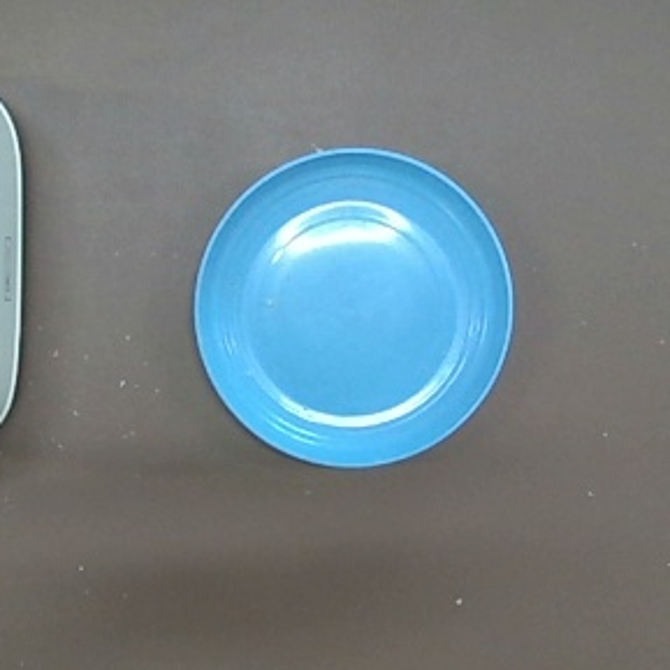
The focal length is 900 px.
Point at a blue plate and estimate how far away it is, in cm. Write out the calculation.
Position in the image: (351, 290)
Edge pixels: (195, 307), (511, 307)
Apparent size = 511 - 195 = 316 px
Physical size ~ 19.8 cm
Distance from the camera = focal length * physical size / apparent size = 900 * 19.8 / 316 = 56.4 cm
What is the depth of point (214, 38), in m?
0.558
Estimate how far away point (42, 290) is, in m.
0.578
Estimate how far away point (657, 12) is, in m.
0.562
